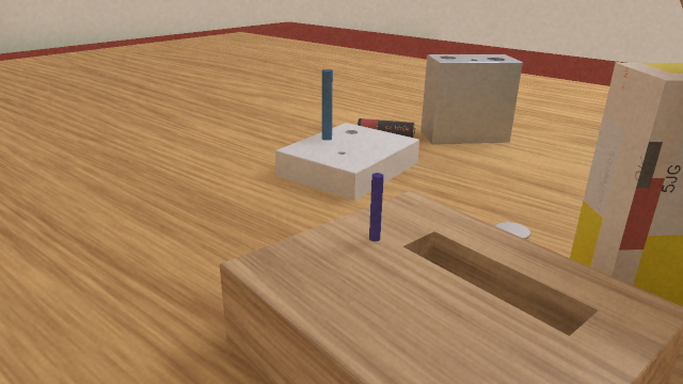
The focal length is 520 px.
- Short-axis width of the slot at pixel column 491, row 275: 2cm
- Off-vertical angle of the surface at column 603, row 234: 0 deg
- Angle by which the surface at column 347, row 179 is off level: 90 deg
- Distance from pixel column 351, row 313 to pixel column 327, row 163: 18cm
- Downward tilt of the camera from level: 25 deg
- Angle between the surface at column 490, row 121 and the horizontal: 90 deg
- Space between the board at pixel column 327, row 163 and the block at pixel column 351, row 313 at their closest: 7cm
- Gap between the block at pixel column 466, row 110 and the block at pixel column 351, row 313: 18cm
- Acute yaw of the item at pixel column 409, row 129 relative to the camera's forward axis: 79 deg
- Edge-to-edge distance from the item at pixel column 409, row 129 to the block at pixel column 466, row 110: 1cm
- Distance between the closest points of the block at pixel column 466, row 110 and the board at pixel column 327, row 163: 5cm
